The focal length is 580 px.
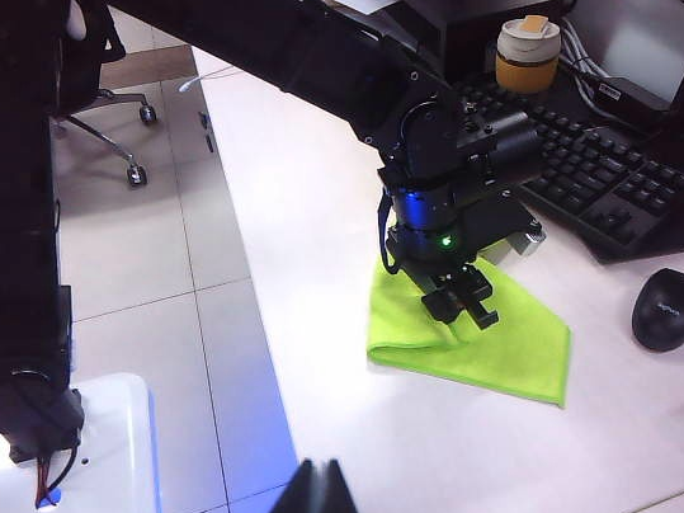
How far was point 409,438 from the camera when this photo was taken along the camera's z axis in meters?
0.51

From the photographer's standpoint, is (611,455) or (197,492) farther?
(197,492)

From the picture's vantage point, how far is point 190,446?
135.8 centimetres

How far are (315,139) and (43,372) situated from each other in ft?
1.65

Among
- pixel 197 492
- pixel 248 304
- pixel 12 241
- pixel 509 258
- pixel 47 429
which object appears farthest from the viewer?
pixel 248 304

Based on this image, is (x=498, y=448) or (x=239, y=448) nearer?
(x=498, y=448)

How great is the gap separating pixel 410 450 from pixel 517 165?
10.07 inches

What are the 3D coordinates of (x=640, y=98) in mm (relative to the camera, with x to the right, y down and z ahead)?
(404, -214, 761)

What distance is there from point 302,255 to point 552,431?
32.2cm

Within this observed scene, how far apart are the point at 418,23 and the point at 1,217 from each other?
2.709 feet

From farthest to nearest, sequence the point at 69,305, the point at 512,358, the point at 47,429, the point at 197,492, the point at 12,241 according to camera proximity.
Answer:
the point at 197,492 > the point at 512,358 > the point at 47,429 > the point at 69,305 > the point at 12,241

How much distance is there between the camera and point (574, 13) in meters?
0.95

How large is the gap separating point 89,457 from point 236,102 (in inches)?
22.67

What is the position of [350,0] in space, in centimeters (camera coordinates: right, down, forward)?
(1.7, -47.7, 106.8)

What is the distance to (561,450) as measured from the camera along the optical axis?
19.33 inches

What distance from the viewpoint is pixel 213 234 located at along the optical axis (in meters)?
1.85

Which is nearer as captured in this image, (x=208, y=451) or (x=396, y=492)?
(x=396, y=492)

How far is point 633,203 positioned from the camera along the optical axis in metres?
0.63

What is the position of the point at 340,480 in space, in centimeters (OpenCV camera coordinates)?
(-0.1, 18.5, 48.3)

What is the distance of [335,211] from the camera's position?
0.72m

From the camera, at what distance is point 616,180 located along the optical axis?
2.151 ft

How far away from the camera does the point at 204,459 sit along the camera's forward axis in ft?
4.38

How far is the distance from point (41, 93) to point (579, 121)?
27.51 inches
